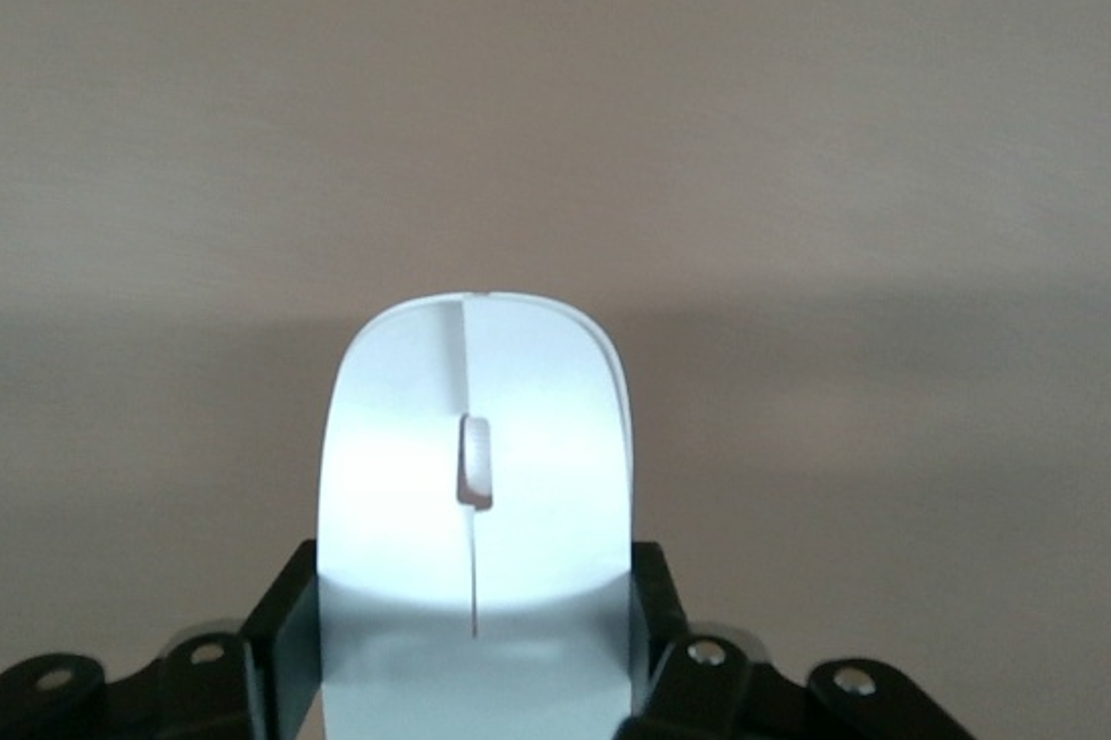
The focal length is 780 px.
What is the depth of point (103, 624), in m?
0.23
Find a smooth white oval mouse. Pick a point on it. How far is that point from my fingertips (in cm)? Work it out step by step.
Where the fingertips would meet: at (479, 608), depth ≈ 16.4 cm
Smooth white oval mouse: at (474, 521), depth ≈ 14.5 cm
Ahead = object depth - fingertip depth = 14.5 - 16.4 = -1.9 cm
Right of the fingertips ≈ 0.0 cm
Down from the fingertips ≈ -2.4 cm
Distance = √(ahead² + right² + down²) = √((-1.9)² + 0.0² + (-2.4)²) = 3.1 cm
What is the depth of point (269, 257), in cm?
23.2
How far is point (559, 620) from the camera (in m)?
0.15
